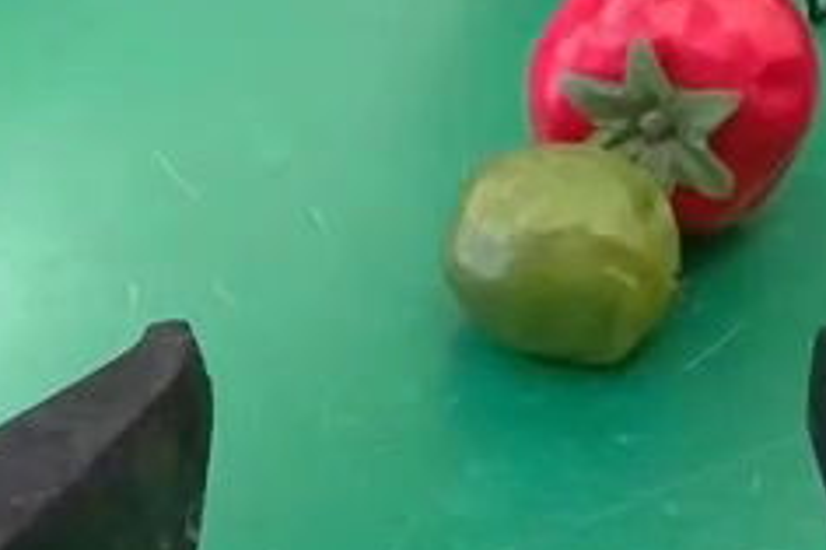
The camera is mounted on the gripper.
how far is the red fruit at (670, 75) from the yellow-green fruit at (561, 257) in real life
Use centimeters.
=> About 4.9cm
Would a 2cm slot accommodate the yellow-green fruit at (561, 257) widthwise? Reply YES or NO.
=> NO
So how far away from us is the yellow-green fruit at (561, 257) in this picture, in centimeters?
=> About 23.5cm
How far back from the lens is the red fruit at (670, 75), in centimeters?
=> About 25.0cm
